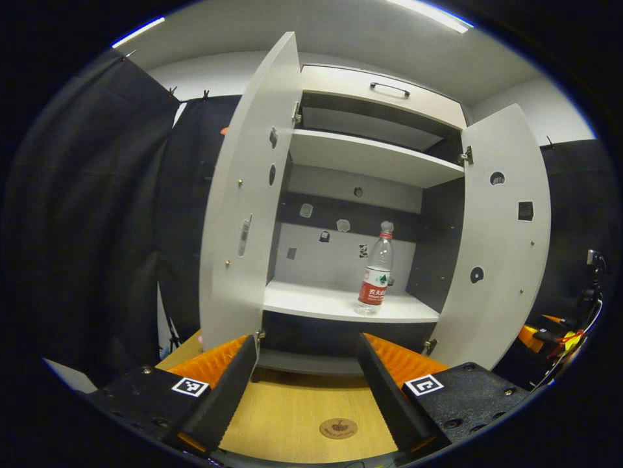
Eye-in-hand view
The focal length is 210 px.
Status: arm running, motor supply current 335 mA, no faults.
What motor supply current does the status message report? The status message reports a motor supply current of 335 mA.
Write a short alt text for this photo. A wide-angle view from a gripper facing an open white cabinet with a plastic bottle on a shelf.
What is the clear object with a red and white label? It is a plastic bottle.
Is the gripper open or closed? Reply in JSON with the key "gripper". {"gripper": "open"}
how far is the spot at pixel (246,195) from the single white cabinet at (372,159) in real life
Use a full sentence. Taking depth into account, the single white cabinet at (372,159) and the spot at pixel (246,195) are 45.1 cm apart.
